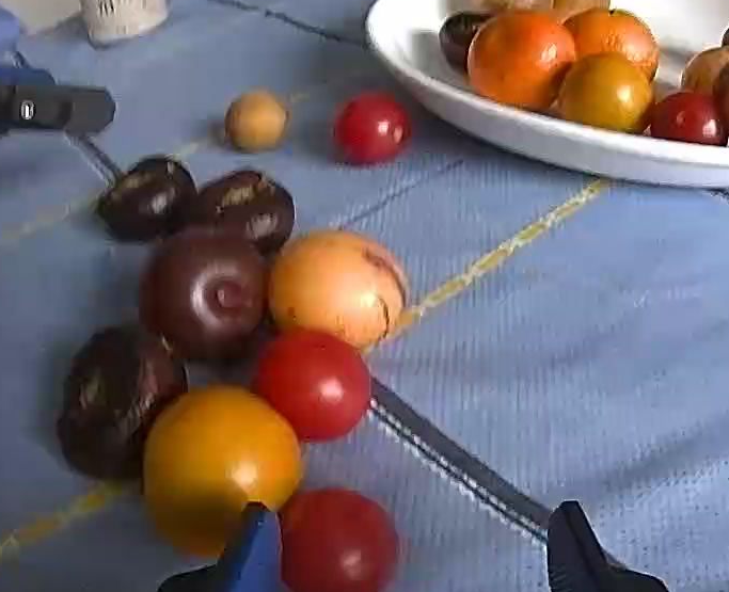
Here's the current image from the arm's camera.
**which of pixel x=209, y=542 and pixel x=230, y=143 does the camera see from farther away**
pixel x=230, y=143

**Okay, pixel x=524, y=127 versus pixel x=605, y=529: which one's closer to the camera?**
pixel x=605, y=529

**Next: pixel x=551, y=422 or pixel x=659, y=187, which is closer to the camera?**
pixel x=551, y=422

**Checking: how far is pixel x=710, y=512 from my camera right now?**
142 millimetres

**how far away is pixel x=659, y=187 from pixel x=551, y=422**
127 millimetres

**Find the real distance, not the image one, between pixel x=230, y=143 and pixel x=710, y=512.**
253 millimetres

